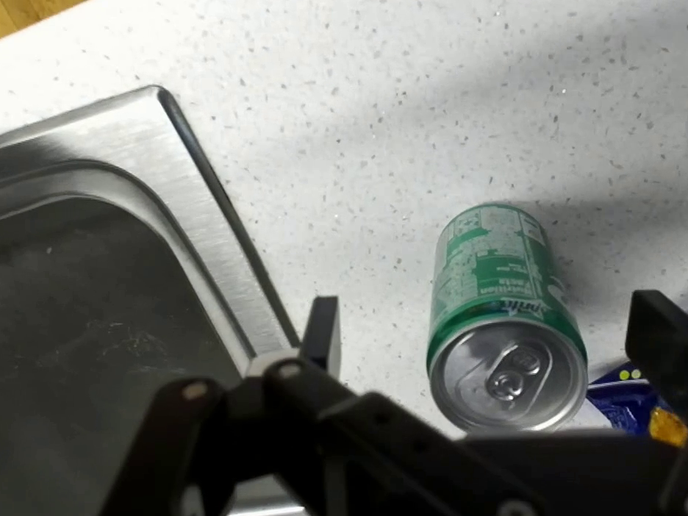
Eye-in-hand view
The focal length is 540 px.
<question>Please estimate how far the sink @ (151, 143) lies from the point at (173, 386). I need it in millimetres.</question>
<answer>197 mm</answer>
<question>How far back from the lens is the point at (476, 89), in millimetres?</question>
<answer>238 mm</answer>
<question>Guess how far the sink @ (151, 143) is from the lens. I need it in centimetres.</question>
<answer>27.8 cm</answer>
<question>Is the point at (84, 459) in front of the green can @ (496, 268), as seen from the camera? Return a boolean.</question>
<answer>false</answer>
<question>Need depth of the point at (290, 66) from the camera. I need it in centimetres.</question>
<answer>25.0 cm</answer>
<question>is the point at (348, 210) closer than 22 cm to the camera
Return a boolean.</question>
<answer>false</answer>
